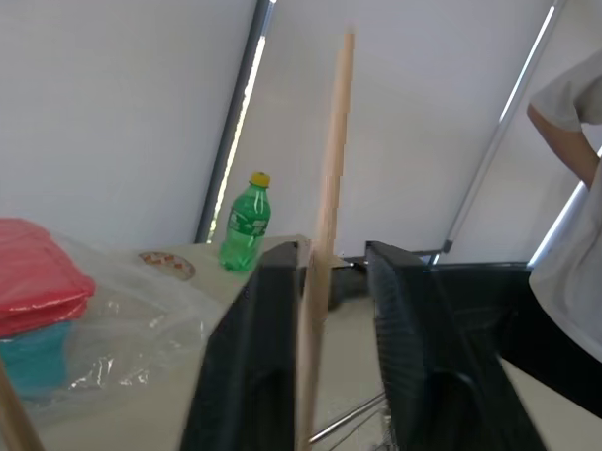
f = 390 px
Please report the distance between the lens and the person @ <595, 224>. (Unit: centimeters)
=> approximately 82.4 centimeters
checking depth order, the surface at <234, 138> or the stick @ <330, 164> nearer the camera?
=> the stick @ <330, 164>
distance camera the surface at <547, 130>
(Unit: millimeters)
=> approximately 852 millimeters
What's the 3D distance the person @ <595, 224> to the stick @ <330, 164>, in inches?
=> approximately 37.0 inches
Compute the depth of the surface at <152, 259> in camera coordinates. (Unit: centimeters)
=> approximately 55.4 centimeters
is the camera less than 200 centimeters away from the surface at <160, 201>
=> yes
